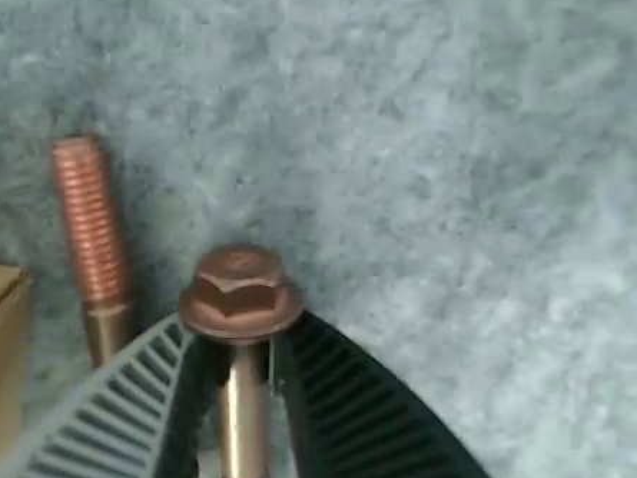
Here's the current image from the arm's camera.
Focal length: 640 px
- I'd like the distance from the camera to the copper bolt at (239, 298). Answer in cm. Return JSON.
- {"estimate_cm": 10.4}
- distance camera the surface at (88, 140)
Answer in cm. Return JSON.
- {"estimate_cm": 10.1}
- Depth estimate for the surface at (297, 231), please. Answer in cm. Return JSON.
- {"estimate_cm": 11.2}
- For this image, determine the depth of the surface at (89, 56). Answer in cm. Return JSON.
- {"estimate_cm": 10.0}
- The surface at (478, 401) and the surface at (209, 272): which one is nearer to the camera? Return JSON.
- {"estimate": "surface at (209, 272)"}
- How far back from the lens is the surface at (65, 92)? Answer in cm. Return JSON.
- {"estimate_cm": 10.2}
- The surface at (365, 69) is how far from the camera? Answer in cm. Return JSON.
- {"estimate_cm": 10.1}
